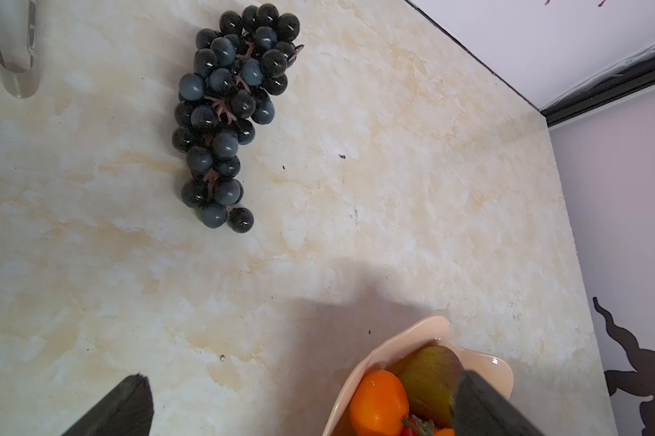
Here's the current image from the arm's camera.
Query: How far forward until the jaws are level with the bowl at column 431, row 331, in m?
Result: 0.13 metres
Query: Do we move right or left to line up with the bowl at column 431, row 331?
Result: right
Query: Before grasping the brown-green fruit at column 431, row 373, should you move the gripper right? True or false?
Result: true
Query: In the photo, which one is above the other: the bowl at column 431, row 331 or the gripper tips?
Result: the bowl at column 431, row 331
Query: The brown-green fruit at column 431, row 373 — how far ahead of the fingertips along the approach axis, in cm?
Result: 10 centimetres
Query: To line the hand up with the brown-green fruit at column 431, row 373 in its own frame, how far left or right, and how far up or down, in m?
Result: 0.10 metres right; 0.13 metres down
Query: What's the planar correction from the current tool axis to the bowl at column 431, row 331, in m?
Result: 0.10 metres right; 0.11 metres down
